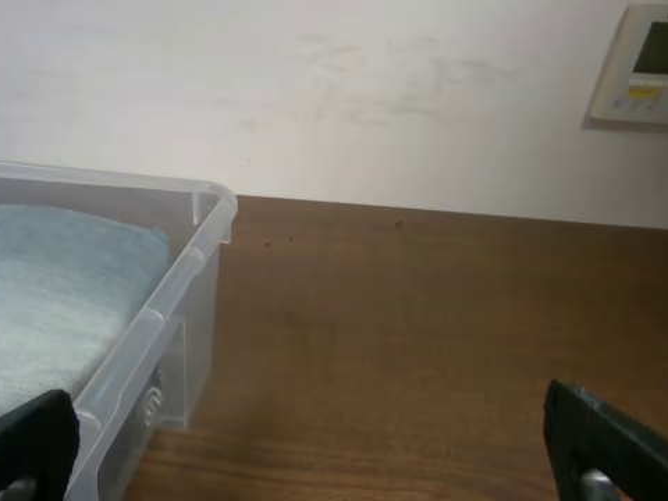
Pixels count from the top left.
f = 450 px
Robot, how far are your fingertips from the container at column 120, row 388 in cm? A rough figure will do. -> 9 centimeters
